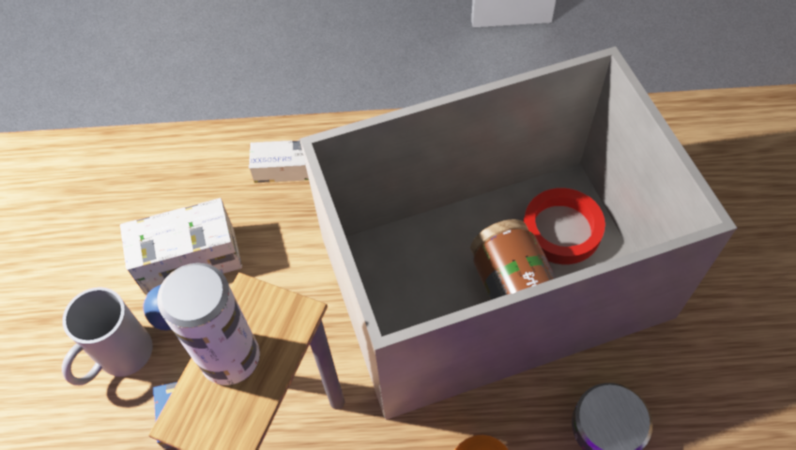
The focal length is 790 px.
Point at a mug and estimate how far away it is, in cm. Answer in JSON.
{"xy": [111, 349], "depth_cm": 88.8}
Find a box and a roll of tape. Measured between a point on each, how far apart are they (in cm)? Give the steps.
Box: at (179, 243), depth: about 96.3 cm
Roll of tape: at (577, 204), depth: about 103.9 cm
Offset in the image plane: about 50.8 cm
Depth offset = 103.9 - 96.3 = 7.6 cm
Straight-line distance = sqrt(offset in the image plane^2 + depth offset^2) = sqrt(50.8^2 + 7.6^2) = 51.4 cm
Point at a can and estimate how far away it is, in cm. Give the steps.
Position in the image: (209, 322)
Opposite edges: (179, 339), (241, 309)
Span in pixels = sqrt((241 - 179)^2 + (339 - 309)^2) = 69 px
Actual span: about 5.1 cm
Depth = focal length * actual span / span in pixels = 790 * 5.1 / 69 = 58.4 cm
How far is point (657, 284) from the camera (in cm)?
84.3
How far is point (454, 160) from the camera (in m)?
0.976
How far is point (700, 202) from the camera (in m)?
0.813
